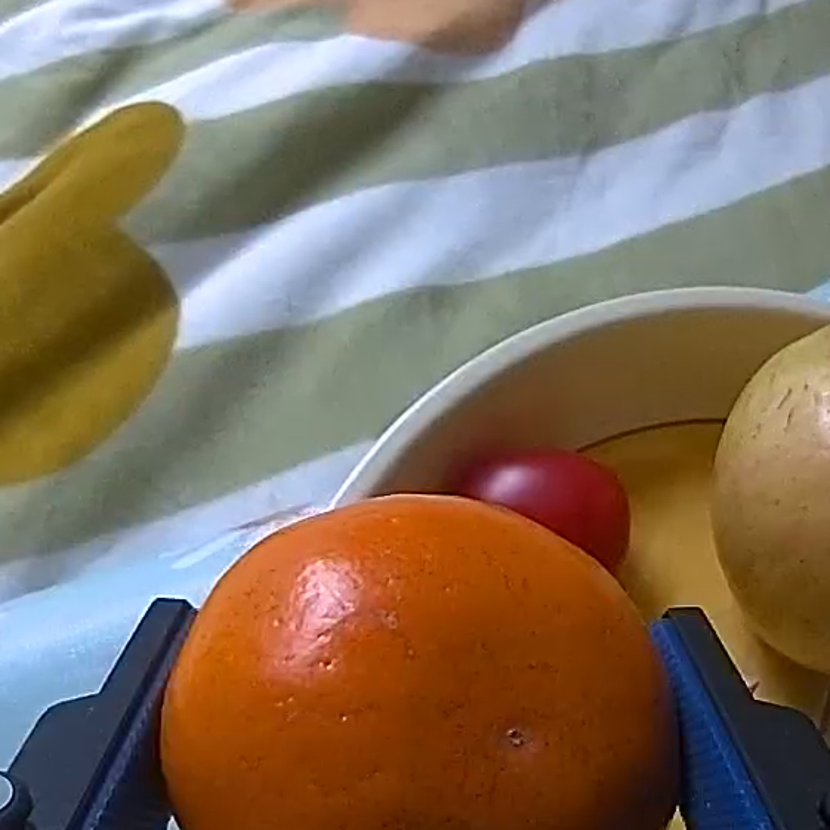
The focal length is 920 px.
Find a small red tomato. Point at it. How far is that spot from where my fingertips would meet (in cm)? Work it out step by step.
Where the fingertips would meet: at (430, 624), depth ≈ 13.1 cm
Small red tomato: at (565, 491), depth ≈ 17.0 cm
Forward = object depth - fingertip depth = 17.0 - 13.1 = 3.9 cm
Right of the fingertips ≈ 2.5 cm
Down from the fingertips ≈ -1.5 cm
Straight-line distance = sqrt(forward^2 + right^2 + down^2) = sqrt(3.9^2 + 2.5^2 + (-1.5)^2) = 4.9 cm
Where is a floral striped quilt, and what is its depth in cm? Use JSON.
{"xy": [6, 198], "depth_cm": 46.2}
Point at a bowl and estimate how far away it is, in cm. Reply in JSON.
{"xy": [582, 379], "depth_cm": 18.6}
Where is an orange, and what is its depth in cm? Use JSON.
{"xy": [417, 733], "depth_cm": 7.8}
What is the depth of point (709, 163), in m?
0.516
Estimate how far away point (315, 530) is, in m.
0.095
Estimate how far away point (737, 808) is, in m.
0.077
